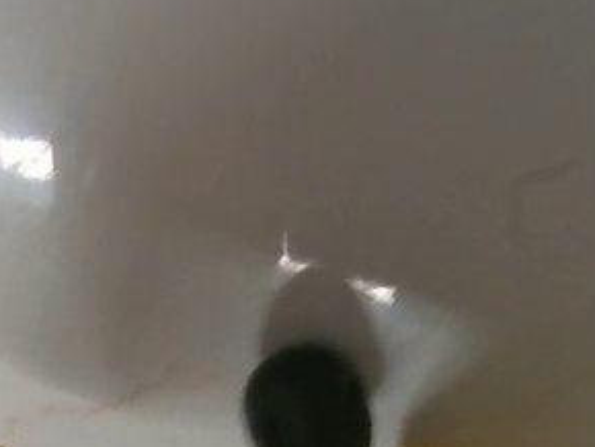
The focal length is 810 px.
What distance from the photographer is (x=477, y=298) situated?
0.085 meters

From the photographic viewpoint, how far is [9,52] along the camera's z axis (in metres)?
0.079

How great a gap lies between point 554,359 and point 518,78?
0.101 feet

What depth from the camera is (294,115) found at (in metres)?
0.077

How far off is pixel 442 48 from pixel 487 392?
1.52 inches

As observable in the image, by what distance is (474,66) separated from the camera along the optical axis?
0.073m

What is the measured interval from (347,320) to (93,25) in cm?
4.1

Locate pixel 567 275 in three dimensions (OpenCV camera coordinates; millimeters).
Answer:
(26, 5, 82)

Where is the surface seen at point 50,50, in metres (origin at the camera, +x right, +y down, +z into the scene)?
(-0.025, -0.017, 0.078)

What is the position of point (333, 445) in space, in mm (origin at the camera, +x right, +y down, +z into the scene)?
(3, 22, 81)

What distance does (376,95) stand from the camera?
0.247 ft

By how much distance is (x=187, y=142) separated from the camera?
8.1 centimetres

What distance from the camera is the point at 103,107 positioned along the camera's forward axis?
3.15 inches

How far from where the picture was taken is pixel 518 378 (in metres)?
0.089

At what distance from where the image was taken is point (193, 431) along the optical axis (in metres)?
0.101

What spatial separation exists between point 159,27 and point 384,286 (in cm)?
3.5

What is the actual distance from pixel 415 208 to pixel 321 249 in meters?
0.011
